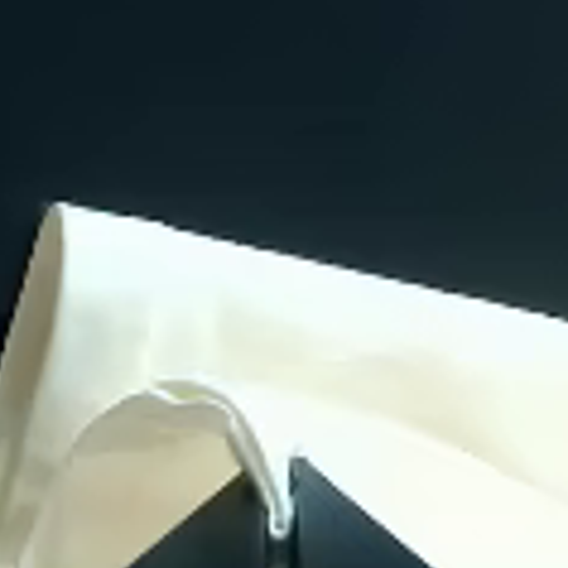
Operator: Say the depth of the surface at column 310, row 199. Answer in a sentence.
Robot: From the viewpoint of this photo, the surface at column 310, row 199 is 24.1 cm away.
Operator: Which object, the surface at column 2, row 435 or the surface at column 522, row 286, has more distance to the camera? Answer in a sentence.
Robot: As for the surface at column 2, row 435 and the surface at column 522, row 286, the farther away is the surface at column 522, row 286.
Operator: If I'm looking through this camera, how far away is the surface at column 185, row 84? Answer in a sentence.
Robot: Seen from the camera, the surface at column 185, row 84 lies at a depth of 23.1 cm.
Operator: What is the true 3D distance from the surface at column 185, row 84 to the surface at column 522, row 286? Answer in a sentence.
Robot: The surface at column 185, row 84 and the surface at column 522, row 286 sit about 8.8 cm from each other.
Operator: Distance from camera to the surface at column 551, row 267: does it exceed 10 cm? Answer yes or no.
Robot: yes
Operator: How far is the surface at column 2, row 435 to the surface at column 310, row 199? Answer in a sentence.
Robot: The segment joining the surface at column 2, row 435 and the surface at column 310, row 199 has a length of 7.8 cm.
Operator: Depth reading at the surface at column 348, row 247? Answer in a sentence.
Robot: The camera depth at the surface at column 348, row 247 is 24.5 cm.
